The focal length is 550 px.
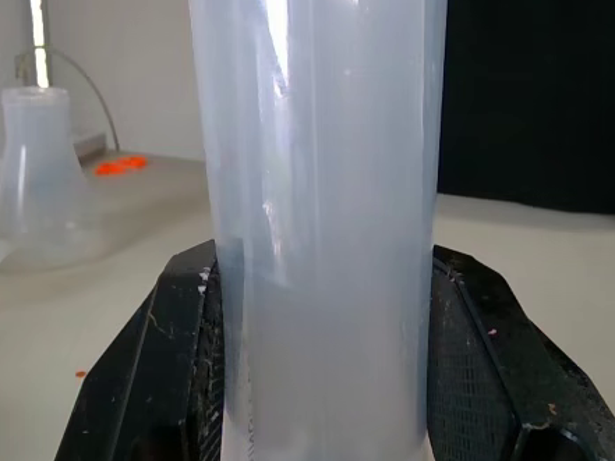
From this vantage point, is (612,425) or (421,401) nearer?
(612,425)

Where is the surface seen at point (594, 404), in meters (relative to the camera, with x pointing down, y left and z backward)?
(0.020, -0.032, -0.065)

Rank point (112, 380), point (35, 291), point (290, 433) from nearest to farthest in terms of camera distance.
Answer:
point (112, 380) → point (290, 433) → point (35, 291)

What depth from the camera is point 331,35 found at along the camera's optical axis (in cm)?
7.2

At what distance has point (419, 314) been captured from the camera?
3.39 inches

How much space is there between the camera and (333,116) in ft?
0.243

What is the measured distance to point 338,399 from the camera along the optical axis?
8.4 centimetres

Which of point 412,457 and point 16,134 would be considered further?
point 16,134

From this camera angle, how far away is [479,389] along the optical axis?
2.74 inches

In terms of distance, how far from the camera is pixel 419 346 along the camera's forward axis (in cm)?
8.7

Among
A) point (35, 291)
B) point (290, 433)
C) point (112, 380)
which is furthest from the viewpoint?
point (35, 291)

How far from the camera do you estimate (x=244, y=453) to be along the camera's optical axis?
92 millimetres

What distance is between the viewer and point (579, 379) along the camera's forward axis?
0.067 metres

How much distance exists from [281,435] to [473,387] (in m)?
0.033

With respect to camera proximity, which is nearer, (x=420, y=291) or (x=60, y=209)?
(x=420, y=291)

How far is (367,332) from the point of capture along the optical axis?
0.082 m

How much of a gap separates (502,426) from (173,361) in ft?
0.125

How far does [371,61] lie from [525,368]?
0.140 ft

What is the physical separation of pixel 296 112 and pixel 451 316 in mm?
36

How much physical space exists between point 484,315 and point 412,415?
0.025m

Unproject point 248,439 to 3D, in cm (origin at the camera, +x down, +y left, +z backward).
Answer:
(3.4, 1.0, -9.1)

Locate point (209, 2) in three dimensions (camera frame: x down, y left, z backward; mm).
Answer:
(-32, 14, -76)

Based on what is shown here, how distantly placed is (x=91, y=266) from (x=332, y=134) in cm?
39.8
